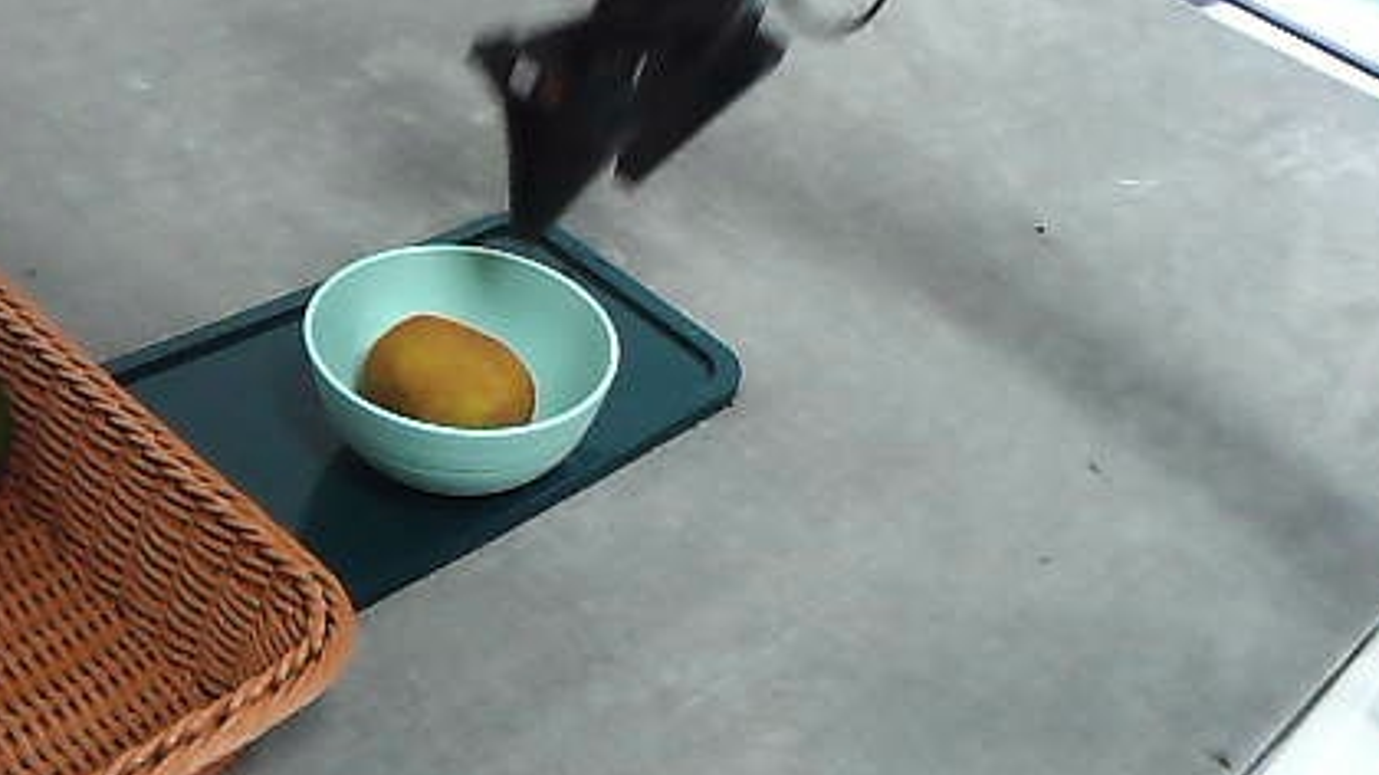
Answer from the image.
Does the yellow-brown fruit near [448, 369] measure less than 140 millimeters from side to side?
Yes.
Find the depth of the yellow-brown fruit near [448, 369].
57.1 centimeters.
